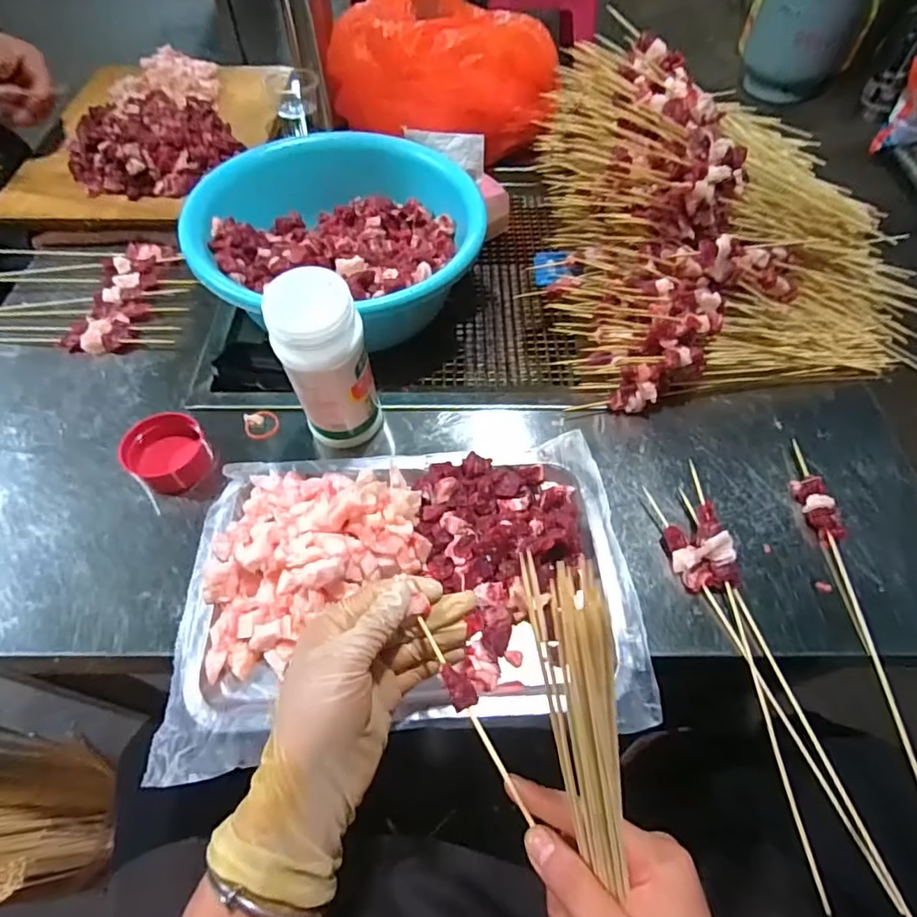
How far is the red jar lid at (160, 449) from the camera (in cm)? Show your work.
Edges: (117, 454), (213, 454)
Physical size ≈ 8.3 cm
Apparent size = 213 - 117 = 96 px
Focal length ≈ 540 px
Depth = focal length · physical size / apparent size = 540 · 8.3 / 96 = 46.7 cm
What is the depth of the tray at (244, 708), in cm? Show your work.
Edges: (148, 754), (659, 692)
Physical size ≈ 37.9 cm
Apparent size = √((659 - 148)² + (754 - 692)²) = 515 px
Depth = focal length · physical size / apparent size = 540 · 37.9 / 515 = 39.7 cm
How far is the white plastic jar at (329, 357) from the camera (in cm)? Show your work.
Edges: (300, 267), (349, 448)
Physical size ≈ 14.9 cm
Apparent size = √((349 - 300)² + (448 - 267)²) = 188 px
Depth = focal length · physical size / apparent size = 540 · 14.9 / 188 = 42.8 cm
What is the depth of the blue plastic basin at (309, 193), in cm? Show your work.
Edges: (177, 241), (484, 241)
Physical size ≈ 32.6 cm
Apparent size = 484 - 177 = 307 px
Depth = focal length · physical size / apparent size = 540 · 32.6 / 307 = 57.3 cm
